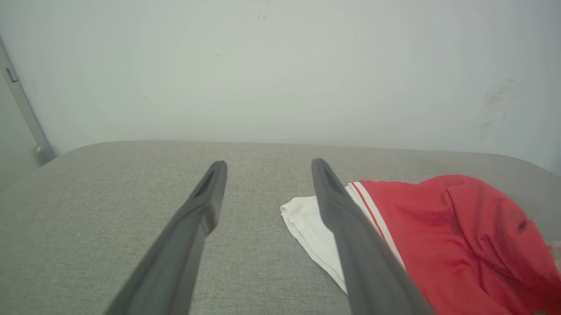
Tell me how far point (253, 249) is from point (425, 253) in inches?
7.50

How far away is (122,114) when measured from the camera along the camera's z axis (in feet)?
1.999

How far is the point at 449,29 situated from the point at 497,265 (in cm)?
60.2

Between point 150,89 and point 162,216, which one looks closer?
point 162,216

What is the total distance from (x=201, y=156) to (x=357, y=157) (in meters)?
0.307

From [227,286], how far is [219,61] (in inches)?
20.40

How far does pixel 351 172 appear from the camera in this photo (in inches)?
14.88

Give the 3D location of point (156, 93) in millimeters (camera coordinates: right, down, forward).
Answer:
(-338, -158, 585)

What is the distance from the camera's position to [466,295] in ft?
0.613

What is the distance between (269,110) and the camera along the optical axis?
62.0 cm

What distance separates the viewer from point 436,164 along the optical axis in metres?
0.432

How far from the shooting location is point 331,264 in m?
0.219

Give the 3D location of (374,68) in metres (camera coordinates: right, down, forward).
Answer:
(0.263, -0.228, 0.580)

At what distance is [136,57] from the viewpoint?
53.9cm

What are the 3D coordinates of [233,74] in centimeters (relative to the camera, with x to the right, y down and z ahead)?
(-12.0, -20.5, 57.0)

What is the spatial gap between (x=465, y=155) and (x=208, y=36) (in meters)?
0.686

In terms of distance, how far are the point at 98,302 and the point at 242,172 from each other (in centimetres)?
22.8

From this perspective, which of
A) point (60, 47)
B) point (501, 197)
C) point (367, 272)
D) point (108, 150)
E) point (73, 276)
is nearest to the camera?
point (367, 272)

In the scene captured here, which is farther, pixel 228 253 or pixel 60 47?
pixel 60 47

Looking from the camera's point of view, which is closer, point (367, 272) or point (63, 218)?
point (367, 272)

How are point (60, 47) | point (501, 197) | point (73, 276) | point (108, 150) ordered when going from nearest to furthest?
point (73, 276)
point (501, 197)
point (108, 150)
point (60, 47)

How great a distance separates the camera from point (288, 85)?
591 mm

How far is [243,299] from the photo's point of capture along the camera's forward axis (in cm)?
19.0
